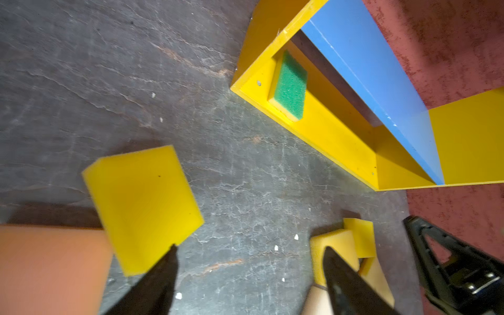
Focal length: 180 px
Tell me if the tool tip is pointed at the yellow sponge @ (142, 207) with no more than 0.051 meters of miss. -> No
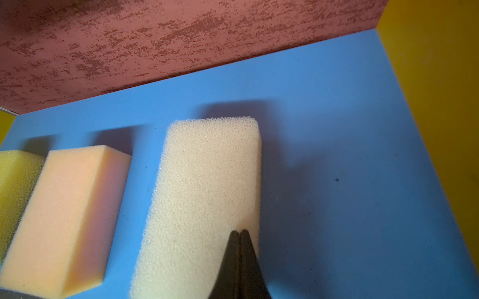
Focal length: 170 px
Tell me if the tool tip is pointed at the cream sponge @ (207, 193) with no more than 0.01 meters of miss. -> No
